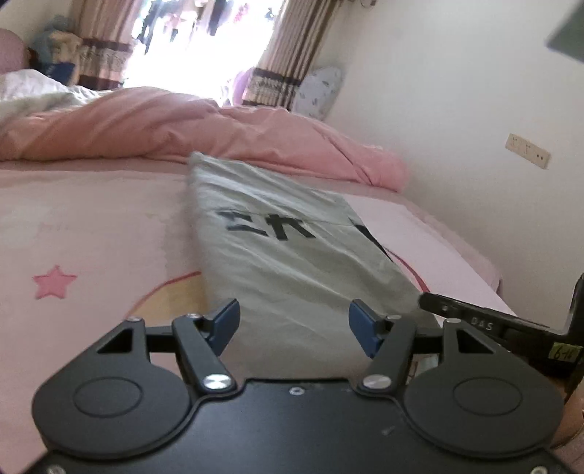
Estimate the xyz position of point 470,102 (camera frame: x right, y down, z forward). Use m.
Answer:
(0.927, -0.744, 1.143)

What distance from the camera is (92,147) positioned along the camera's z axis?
42.8 centimetres

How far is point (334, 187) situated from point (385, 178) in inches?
11.38

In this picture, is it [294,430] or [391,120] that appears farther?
[391,120]

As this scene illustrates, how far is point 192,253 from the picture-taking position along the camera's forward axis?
0.277 metres

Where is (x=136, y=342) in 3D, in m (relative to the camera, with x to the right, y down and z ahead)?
(-0.055, 0.035, 0.071)

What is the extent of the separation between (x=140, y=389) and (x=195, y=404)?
1.5 centimetres

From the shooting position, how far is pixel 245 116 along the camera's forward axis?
76.0 centimetres

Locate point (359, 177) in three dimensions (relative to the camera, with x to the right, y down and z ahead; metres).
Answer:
(0.190, -0.200, 0.886)

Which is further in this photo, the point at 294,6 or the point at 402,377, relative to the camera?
the point at 294,6

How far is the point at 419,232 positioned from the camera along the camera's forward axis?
0.643 m

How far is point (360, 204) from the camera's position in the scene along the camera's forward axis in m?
0.671

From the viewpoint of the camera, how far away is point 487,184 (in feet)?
3.656

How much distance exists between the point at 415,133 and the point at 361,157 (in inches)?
33.59

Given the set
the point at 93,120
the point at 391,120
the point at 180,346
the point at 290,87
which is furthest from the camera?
the point at 290,87

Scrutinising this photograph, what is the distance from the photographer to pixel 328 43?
2124 mm

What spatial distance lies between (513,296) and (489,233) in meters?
0.342

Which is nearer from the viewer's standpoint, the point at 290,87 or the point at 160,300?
the point at 160,300

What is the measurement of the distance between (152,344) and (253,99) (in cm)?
237.1

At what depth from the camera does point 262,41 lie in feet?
6.353

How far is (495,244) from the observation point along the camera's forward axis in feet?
3.536

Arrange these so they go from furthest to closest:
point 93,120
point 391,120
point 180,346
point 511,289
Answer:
point 391,120 → point 511,289 → point 93,120 → point 180,346

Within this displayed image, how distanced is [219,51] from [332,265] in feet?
9.388
